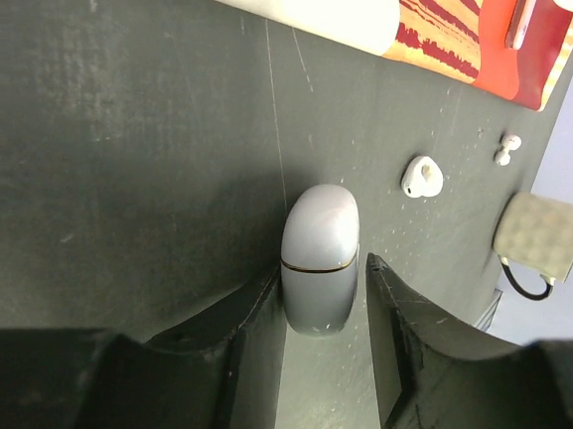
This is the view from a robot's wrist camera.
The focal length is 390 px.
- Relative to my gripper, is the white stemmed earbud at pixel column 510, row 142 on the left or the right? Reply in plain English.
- Measured against the claw, the white stemmed earbud at pixel column 510, row 142 lies right.
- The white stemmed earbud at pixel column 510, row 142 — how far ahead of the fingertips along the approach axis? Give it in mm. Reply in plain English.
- Along the gripper's pointing direction, the white stemmed earbud at pixel column 510, row 142 lies ahead of the fingertips by 183 mm.
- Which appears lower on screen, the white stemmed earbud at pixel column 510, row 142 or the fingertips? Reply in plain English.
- In the picture, the fingertips appear lower than the white stemmed earbud at pixel column 510, row 142.
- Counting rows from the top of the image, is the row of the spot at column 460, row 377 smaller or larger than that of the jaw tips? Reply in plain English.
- The row number is larger for the spot at column 460, row 377.
